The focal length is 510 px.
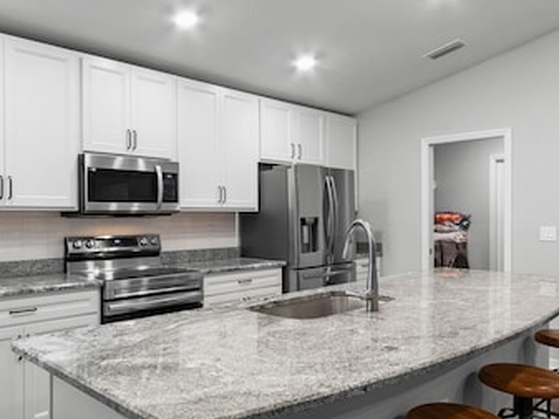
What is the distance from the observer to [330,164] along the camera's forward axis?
5.33 meters

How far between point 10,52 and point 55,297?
148cm

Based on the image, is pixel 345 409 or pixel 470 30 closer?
pixel 345 409

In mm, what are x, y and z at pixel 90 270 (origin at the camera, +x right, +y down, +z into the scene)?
(-1339, 437, 3555)

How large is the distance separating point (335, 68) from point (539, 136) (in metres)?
1.86

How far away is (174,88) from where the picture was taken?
3.89 m

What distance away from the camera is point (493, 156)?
7.01m

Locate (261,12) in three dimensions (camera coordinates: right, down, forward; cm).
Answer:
(-12, -128, 335)

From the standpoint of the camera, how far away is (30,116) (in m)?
3.10

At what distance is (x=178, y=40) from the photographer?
353 centimetres

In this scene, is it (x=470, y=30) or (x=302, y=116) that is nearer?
(x=470, y=30)

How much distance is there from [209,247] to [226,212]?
14.6 inches

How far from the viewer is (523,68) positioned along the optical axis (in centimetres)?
453

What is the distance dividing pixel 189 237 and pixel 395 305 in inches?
97.6

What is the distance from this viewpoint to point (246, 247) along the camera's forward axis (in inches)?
186

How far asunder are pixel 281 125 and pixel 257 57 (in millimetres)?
936

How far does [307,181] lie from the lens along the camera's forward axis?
14.7ft

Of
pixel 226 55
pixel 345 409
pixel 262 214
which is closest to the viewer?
pixel 345 409

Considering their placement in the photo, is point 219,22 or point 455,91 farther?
point 455,91

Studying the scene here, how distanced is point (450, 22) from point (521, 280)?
200 cm

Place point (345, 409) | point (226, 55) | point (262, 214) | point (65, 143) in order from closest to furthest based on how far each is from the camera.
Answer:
point (345, 409) → point (65, 143) → point (226, 55) → point (262, 214)

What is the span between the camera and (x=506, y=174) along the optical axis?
4.63 m

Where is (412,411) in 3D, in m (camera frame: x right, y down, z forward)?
(0.46, 0.71, 1.75)
